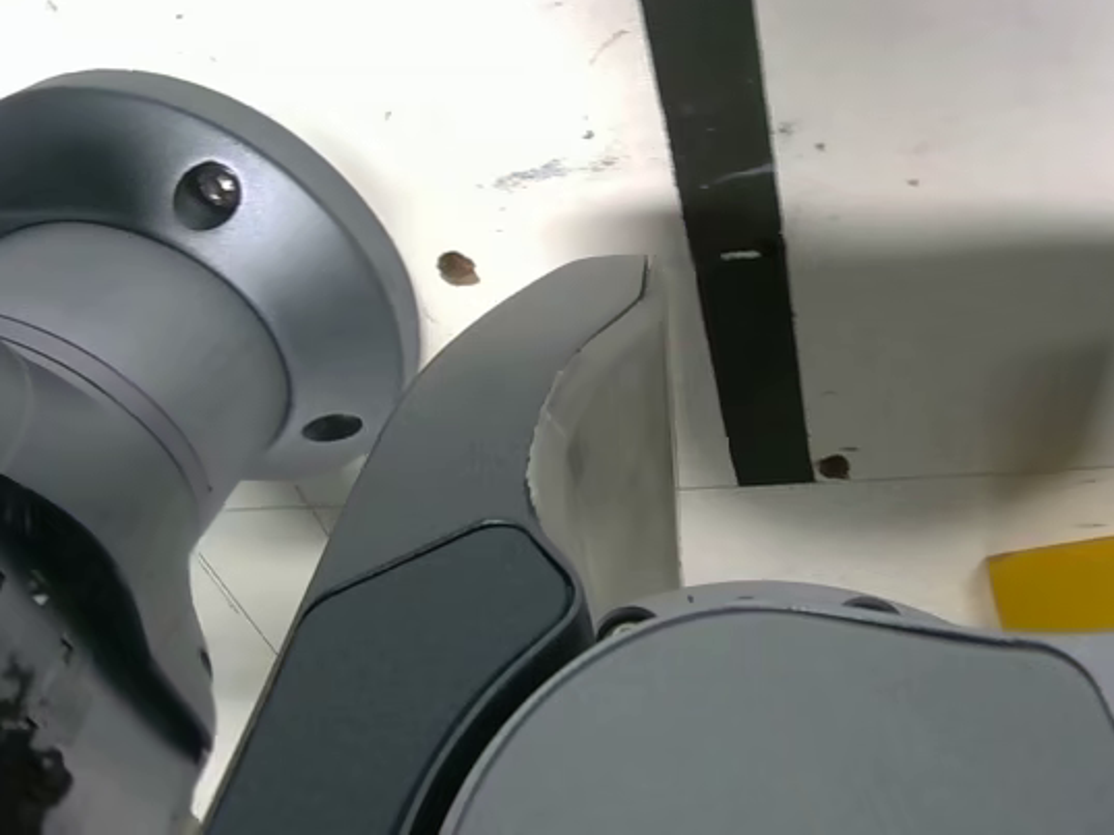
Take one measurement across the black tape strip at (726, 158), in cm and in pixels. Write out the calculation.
Actual span ≈ 1.8 cm
Edge pixels: (676, 166), (770, 152)
Apparent span = √((770 - 676)² + (166 - 152)²) = 95 px
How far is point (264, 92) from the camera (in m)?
0.159
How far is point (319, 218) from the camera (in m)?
0.163
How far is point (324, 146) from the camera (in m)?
0.165
